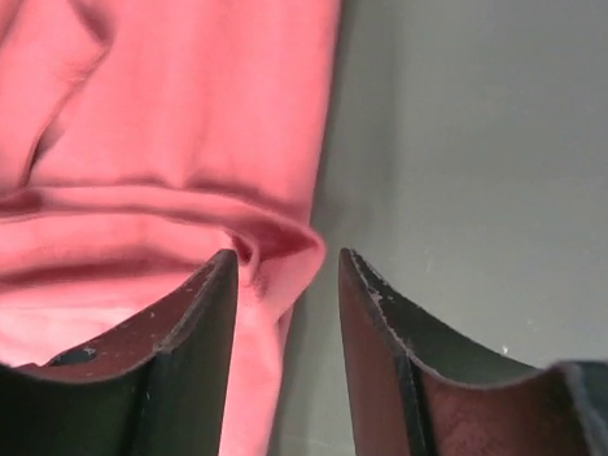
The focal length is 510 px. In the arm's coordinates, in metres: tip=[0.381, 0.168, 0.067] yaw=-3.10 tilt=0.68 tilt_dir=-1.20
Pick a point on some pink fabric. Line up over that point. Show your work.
Pink fabric: pixel (108, 45)
Spot straight below the gripper: (321, 214)
Offset right in the image: about -0.079 m
Offset up in the image: about 0.063 m
Image right, in the arm's axes = (cos(yaw), sin(yaw)) = (cos(-3.10), sin(-3.10)) = (-0.999, -0.042)
Image up, in the arm's axes = (-sin(yaw), cos(yaw)) = (0.042, -0.999)
Move = offset right * image right + offset up * image up = -0.079 * (-0.999, -0.042) + 0.063 * (0.042, -0.999) = (0.082, -0.060) m
Target = tip + move = (0.381, 0.168) + (0.082, -0.060) = (0.463, 0.108) m
Distance to move = sqrt(0.082^2 + (-0.060)^2) = 0.102 m
Already lined up (within 0.02 m)? 0.102 >= 0.02, so no
